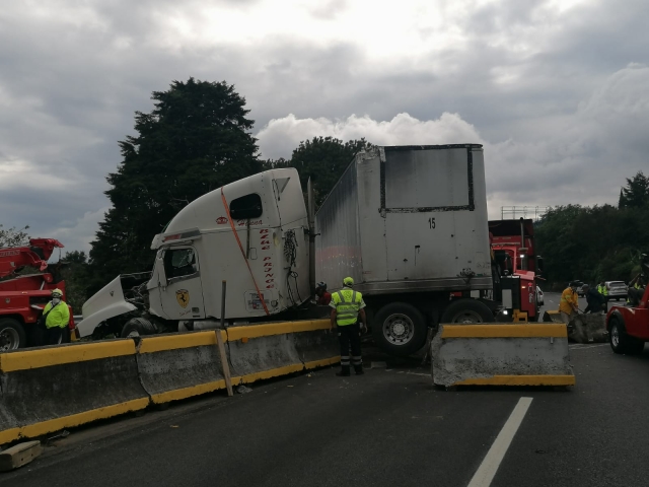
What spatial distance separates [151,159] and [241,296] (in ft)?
88.4

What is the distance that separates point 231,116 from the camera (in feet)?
138

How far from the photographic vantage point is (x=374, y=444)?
6086 mm

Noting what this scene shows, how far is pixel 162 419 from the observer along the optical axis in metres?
7.49

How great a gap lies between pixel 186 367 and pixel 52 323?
5.69 m

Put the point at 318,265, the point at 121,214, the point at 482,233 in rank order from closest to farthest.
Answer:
the point at 482,233 → the point at 318,265 → the point at 121,214

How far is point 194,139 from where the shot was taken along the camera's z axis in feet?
128

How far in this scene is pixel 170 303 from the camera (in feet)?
43.7

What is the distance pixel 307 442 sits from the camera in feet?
20.5

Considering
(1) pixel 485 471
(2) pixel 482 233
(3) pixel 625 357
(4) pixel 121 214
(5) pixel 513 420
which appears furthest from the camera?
(4) pixel 121 214

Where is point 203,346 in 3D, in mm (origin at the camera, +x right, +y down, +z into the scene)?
(-1610, 1367, 8906)

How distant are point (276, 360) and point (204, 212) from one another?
4.01 metres

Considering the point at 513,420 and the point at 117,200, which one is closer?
the point at 513,420

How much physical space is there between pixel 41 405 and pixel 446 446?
3.92 metres

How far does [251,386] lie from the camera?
377 inches

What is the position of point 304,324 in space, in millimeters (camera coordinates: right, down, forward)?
(-329, 1343, 11164)

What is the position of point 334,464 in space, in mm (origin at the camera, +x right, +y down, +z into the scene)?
(79, 1813, 5512)

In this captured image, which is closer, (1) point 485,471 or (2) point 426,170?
(1) point 485,471

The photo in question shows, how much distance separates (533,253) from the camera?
20.1m

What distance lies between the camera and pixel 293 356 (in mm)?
10656

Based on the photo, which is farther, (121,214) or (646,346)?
(121,214)

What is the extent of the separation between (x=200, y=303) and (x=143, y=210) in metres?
24.8

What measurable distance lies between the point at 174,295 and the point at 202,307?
65 cm
